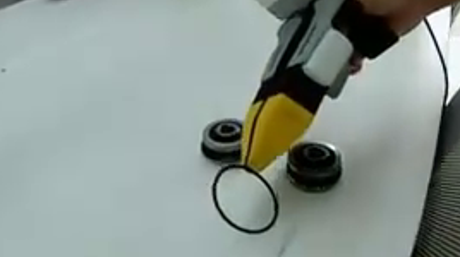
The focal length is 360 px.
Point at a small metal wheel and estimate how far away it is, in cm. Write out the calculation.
Position in the image: (313, 160)
Endpoints: (287, 167), (340, 167)
Span in pixels = 340 − 287 = 53 px
Physical span ≈ 3.9 cm
Depth = focal length × physical span ÷ span in pixels = 360 × 3.9 ÷ 53 = 26.5 cm
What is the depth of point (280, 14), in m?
0.28
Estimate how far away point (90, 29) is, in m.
0.61
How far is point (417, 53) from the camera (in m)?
0.49
